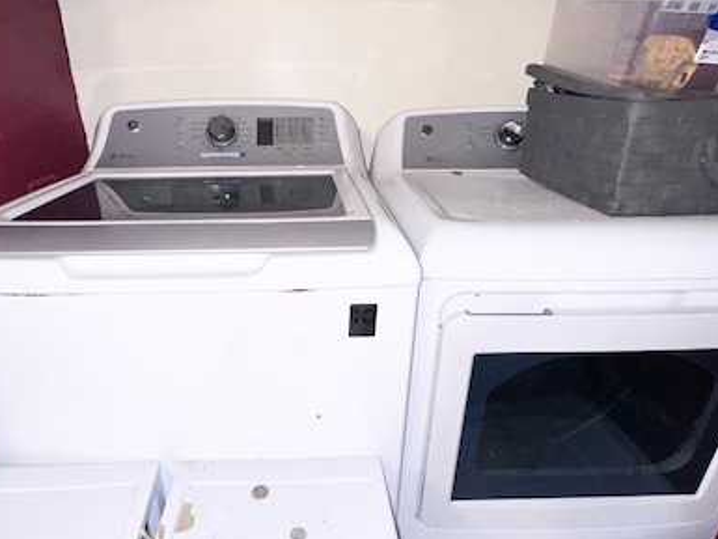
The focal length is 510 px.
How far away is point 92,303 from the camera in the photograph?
0.76 m

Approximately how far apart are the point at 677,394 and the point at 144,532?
1021 mm

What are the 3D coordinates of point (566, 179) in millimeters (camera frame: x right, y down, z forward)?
(402, -171, 1083)

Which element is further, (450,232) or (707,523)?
(707,523)

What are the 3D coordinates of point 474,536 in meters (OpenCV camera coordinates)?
(0.24, 0.57, 1.08)

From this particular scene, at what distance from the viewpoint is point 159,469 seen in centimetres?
85

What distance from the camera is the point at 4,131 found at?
3.69ft

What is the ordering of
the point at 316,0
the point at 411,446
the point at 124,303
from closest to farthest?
the point at 124,303, the point at 411,446, the point at 316,0

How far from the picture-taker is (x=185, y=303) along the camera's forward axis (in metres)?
0.78

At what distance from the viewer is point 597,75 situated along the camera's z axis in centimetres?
115

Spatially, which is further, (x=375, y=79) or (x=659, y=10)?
(x=375, y=79)

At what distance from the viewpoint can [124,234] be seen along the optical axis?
0.78m

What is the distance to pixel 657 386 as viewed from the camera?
1053mm

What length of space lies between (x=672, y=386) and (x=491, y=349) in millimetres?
429

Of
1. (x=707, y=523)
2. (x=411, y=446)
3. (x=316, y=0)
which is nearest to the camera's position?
(x=411, y=446)

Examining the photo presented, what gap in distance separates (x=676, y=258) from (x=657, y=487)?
0.56 m

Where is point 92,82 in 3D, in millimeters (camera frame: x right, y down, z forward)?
(-789, -543, 1481)

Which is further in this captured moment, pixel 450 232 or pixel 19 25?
pixel 19 25

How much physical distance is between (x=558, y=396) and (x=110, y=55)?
4.81 feet

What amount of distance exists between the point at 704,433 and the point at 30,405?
51.1 inches

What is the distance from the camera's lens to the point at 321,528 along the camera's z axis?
0.76m

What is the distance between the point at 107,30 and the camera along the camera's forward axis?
1.44 meters

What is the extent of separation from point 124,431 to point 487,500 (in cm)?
74
